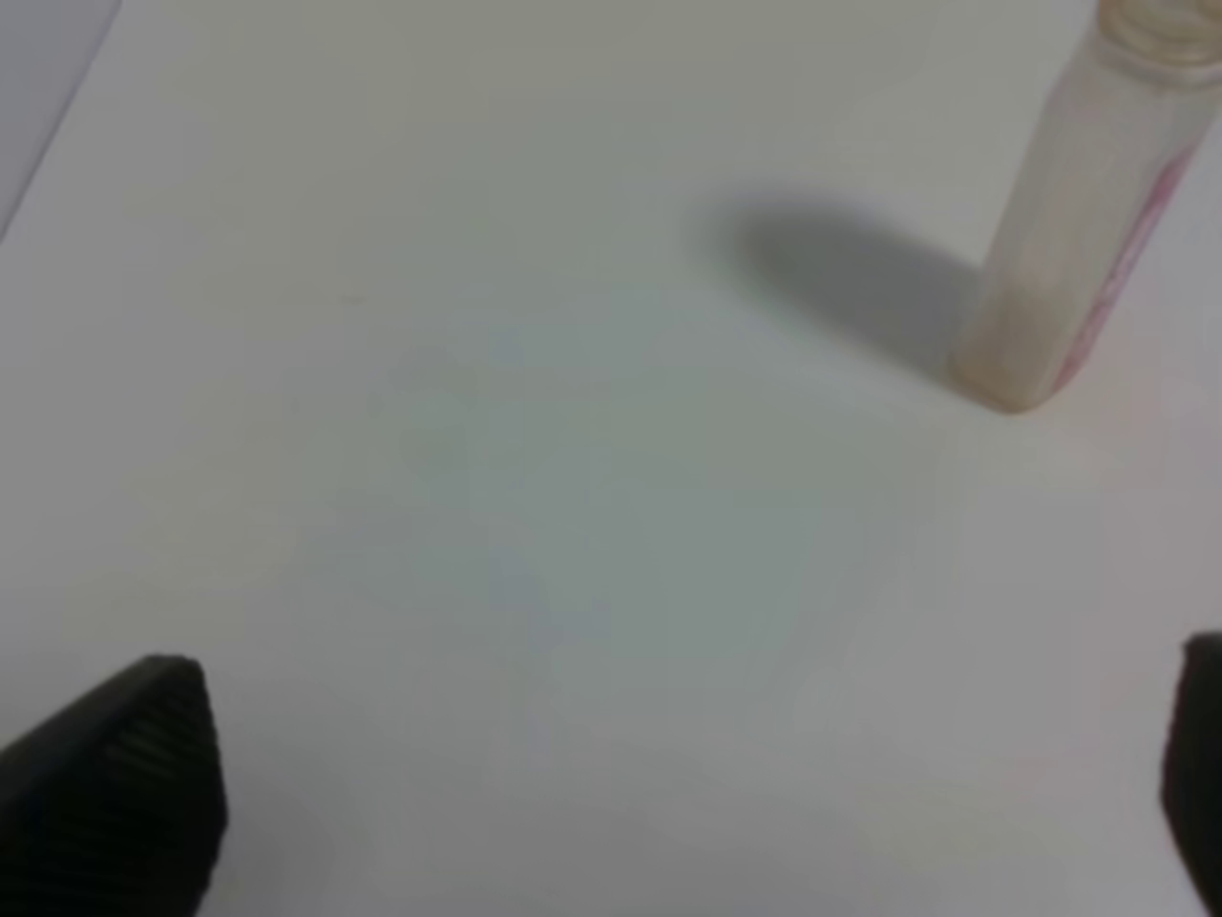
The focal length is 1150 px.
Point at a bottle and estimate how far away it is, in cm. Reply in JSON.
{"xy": [1131, 109], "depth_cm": 29.6}
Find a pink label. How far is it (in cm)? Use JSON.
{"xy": [1169, 180], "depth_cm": 31.9}
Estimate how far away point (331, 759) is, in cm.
31.3
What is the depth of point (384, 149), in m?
0.47
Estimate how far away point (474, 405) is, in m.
0.39
